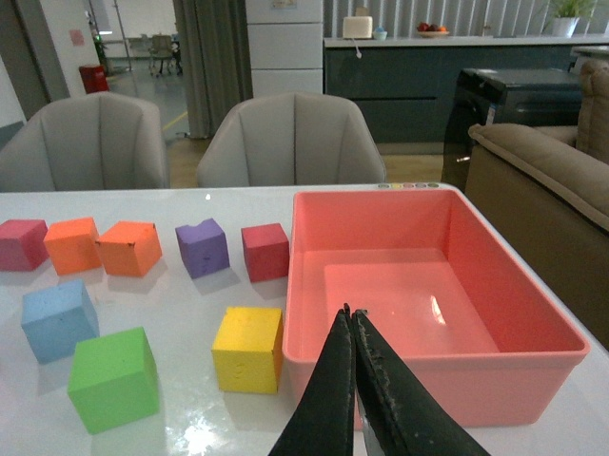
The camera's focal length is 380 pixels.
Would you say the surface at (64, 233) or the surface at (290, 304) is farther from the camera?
The surface at (64, 233)
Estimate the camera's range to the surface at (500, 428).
13.8 in
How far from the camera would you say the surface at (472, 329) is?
18.0 in
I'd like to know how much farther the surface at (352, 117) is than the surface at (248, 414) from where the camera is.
24.1 in
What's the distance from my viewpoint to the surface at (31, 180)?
40.2 in
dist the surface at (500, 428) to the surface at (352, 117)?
31.3 in
